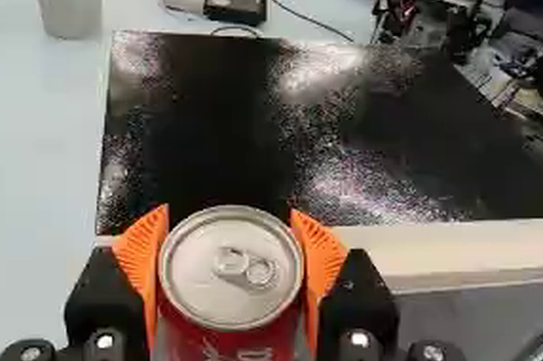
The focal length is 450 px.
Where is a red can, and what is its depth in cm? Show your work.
Location: (228, 259)
Opposite edges: (166, 321), (297, 321)
Size in the image = 297 - 166 = 131 px
True size ≈ 4.8 cm
Distance = focal length · true size / size in the image = 450 · 4.8 / 131 = 16.5 cm
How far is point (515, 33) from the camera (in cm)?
303.9
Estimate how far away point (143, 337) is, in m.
0.135
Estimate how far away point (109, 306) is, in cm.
13.3
